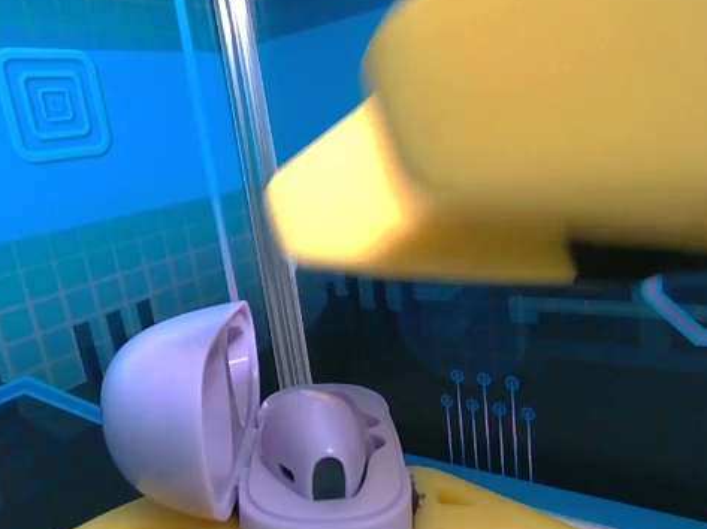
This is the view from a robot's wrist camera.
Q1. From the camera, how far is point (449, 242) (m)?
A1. Close to 0.10 m.

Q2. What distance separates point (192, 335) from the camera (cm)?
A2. Its depth is about 7 cm.

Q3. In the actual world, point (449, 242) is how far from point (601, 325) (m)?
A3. About 0.61 m, straight-line.

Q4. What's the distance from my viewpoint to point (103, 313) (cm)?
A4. Looks like 66 cm.

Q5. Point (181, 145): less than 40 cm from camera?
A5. Nope

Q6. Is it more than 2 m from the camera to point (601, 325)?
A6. Nope

